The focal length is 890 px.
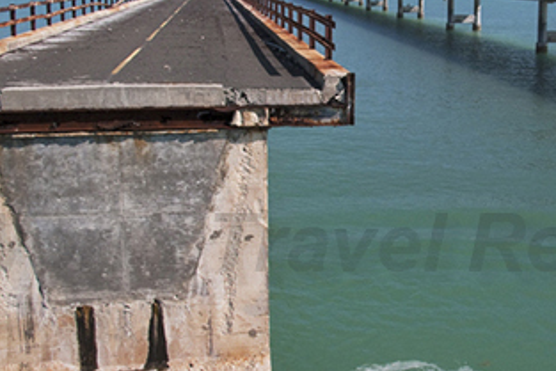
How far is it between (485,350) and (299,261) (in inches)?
184

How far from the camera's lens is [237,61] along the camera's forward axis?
54.5ft

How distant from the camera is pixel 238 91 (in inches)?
369

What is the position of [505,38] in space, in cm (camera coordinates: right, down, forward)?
(2038, -1327, 7926)

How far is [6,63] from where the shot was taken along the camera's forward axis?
52.6 feet

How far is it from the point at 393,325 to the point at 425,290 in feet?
4.87

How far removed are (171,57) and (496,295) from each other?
7828 millimetres

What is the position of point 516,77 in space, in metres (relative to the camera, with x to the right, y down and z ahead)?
(12.43, -5.70, 46.03)

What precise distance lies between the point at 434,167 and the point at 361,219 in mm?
5328

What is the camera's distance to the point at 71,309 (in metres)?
9.69

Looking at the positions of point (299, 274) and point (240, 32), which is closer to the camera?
point (299, 274)

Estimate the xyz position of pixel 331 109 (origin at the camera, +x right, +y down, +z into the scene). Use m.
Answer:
(0.59, -0.84, 9.93)

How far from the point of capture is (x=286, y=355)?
12514 millimetres

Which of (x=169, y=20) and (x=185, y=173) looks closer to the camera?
(x=185, y=173)

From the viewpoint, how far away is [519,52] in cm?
6257

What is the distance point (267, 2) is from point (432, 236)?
55.4ft

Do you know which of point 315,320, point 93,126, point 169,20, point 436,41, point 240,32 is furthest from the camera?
point 436,41

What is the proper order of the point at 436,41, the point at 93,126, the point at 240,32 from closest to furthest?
the point at 93,126 < the point at 240,32 < the point at 436,41

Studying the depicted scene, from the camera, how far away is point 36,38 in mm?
21933

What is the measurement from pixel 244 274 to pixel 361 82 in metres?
33.4

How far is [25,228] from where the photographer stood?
9502 mm

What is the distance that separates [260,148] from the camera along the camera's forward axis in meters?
9.62

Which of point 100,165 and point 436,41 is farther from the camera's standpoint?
point 436,41
